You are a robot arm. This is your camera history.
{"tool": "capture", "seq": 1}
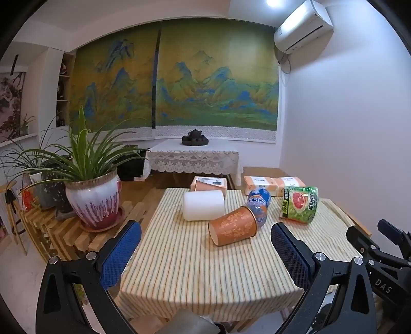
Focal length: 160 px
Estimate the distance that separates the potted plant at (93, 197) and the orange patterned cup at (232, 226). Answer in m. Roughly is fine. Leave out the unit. 0.3
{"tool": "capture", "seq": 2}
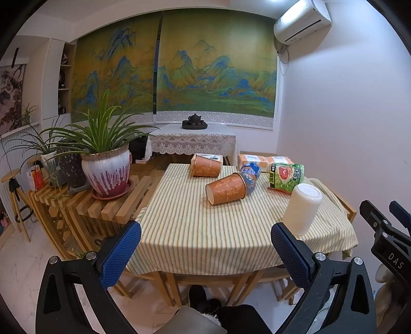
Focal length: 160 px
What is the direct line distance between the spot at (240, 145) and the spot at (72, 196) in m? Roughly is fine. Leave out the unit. 1.9
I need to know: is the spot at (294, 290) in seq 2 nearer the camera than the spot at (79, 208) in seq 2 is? no
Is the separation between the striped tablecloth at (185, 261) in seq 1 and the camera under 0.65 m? yes
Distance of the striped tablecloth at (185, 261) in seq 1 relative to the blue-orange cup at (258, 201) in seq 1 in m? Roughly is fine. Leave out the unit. 0.2
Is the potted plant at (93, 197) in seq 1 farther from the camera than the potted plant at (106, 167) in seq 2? no
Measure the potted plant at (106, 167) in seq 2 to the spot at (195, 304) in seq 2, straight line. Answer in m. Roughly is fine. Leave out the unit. 0.8
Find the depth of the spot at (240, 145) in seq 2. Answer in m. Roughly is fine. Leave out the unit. 2.0
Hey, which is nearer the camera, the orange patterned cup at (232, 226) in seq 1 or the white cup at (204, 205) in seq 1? orange patterned cup
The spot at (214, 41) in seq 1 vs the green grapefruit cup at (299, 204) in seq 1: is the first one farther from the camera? yes
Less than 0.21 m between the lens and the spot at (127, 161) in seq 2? no
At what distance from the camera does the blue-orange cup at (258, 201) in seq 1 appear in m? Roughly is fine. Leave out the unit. 0.4
